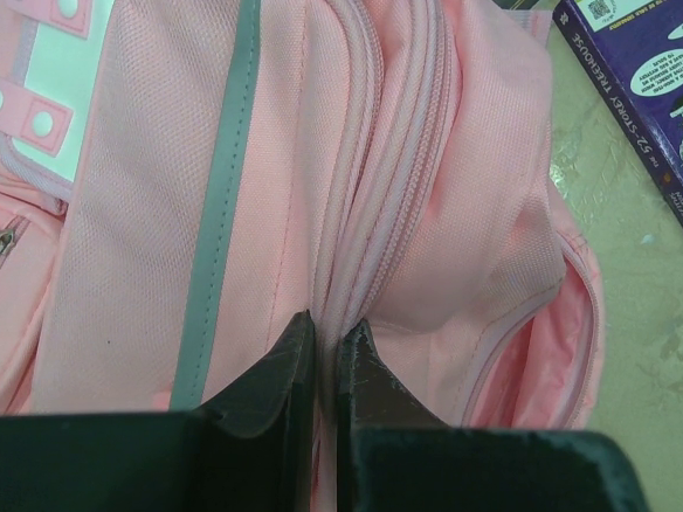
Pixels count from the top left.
Q1. Which one is closer up, point column 644, row 424 or point column 243, row 106?
A1. point column 243, row 106

Q2. Am I right that point column 235, row 61 is closer to the camera than point column 402, row 149, or not? True or false?
A2. false

Q3. Say how far point column 542, row 260 is from point column 402, row 149. A rough figure will do.
A3. 6 centimeters

Q4. In three-dimensional space, how far apart are point column 391, row 137 and point column 226, row 2? A rough figure will do.
A4. 8 centimeters

Q5. Give the depth of point column 391, row 137 relative to the camera. A rough figure will do.
A5. 12 centimeters

Q6. Estimate depth: point column 226, row 2. A rough figure will do.
A6. 15 centimeters

